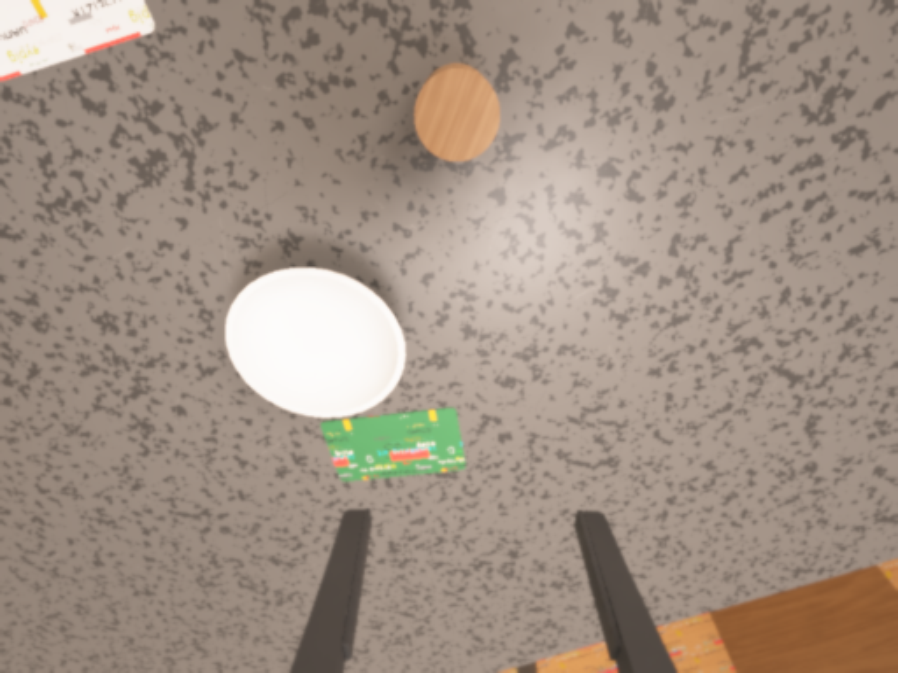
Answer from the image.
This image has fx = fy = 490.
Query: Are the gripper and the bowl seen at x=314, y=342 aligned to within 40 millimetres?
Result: No
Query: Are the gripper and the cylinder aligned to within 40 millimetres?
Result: No
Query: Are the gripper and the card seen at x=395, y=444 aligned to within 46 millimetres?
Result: No
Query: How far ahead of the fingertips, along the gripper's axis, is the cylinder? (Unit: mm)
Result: 101 millimetres
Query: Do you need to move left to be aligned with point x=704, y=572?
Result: No
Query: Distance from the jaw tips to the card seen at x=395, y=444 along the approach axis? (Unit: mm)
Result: 138 millimetres
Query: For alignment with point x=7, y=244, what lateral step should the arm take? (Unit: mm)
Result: 226 millimetres to the left
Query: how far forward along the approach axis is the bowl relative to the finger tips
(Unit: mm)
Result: 135 millimetres
